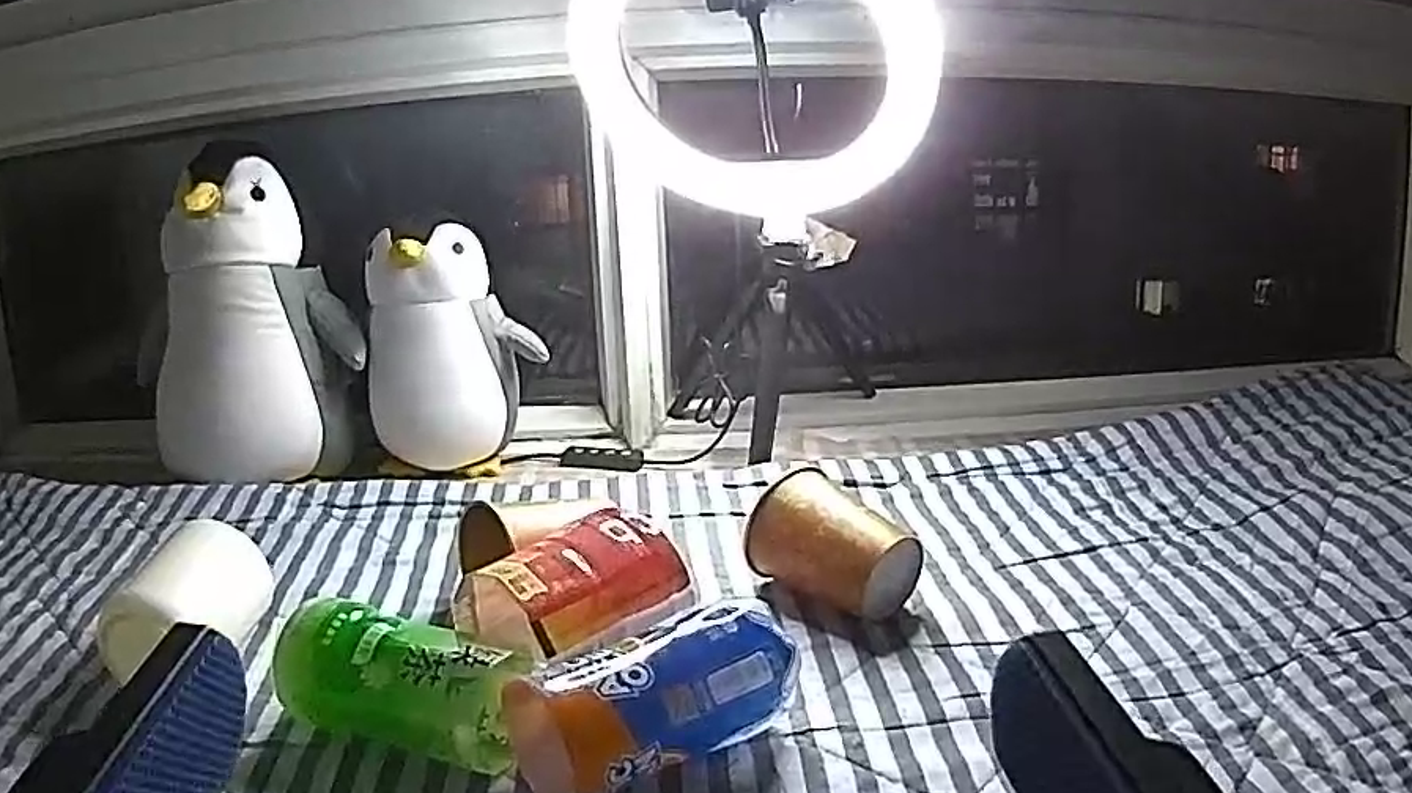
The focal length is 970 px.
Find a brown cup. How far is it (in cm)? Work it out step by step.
Location: (814, 538)
Edges: (759, 500), (905, 601)
Size in the image = √((905 − 759)² + (601 − 500)²) = 178 px
Actual size ≈ 10.3 cm
Depth = focal length × actual size ÷ size in the image = 970 × 10.3 ÷ 178 = 56.1 cm
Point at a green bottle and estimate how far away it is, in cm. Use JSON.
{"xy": [369, 674], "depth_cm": 42.1}
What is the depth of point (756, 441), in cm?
76.1
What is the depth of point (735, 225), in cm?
83.4
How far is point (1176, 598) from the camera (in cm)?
50.1
